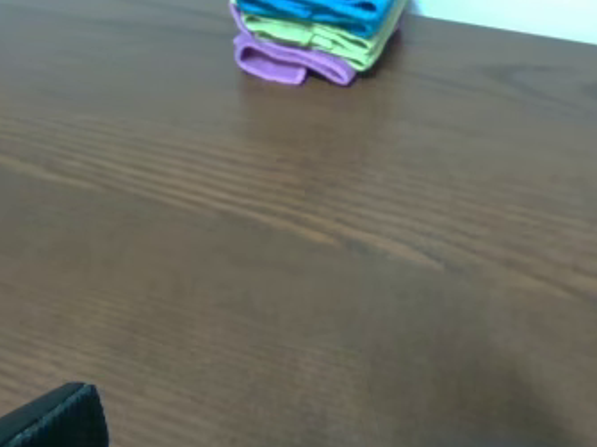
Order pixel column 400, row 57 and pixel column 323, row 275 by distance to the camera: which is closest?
pixel column 323, row 275

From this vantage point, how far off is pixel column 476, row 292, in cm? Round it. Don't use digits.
thirty-one centimetres

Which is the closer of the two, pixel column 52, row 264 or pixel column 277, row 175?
pixel column 52, row 264

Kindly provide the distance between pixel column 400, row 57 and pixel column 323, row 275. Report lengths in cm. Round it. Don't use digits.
twenty-eight centimetres

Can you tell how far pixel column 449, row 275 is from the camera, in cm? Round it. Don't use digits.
thirty-two centimetres

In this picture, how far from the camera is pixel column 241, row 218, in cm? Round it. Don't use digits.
thirty-six centimetres

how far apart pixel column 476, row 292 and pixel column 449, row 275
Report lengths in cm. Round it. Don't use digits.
two centimetres

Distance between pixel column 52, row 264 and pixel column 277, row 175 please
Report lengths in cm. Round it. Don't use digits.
fourteen centimetres

